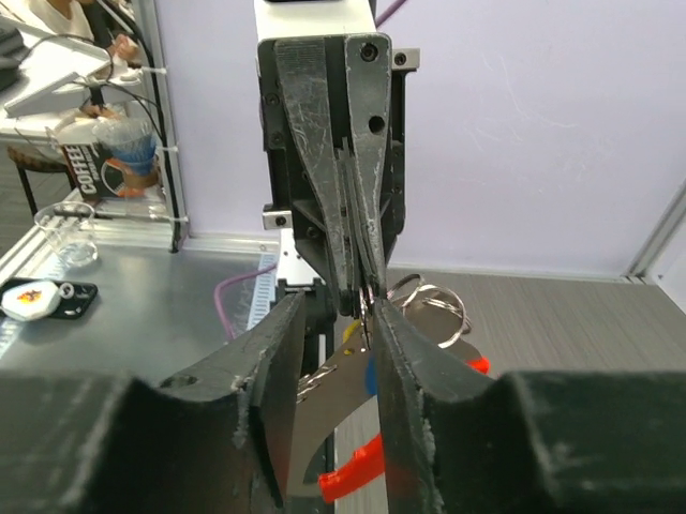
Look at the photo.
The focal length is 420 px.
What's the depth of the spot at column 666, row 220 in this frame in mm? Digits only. 866
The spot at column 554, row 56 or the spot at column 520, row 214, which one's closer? spot at column 554, row 56
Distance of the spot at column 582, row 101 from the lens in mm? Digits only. 722
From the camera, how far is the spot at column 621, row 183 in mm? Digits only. 821
